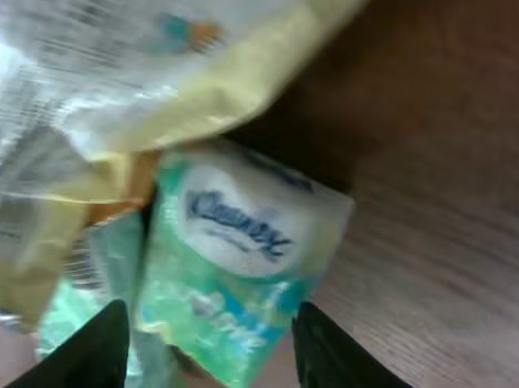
Would a 34 millimetres advance of the TCP along its approach vector fall short of the crinkly yellow packet at (224,103)? Yes or no?
=> No
Sideways, where's the crinkly yellow packet at (224,103) compared to the fingertips? Use mm. Number only. Count right as positive.
=> 4
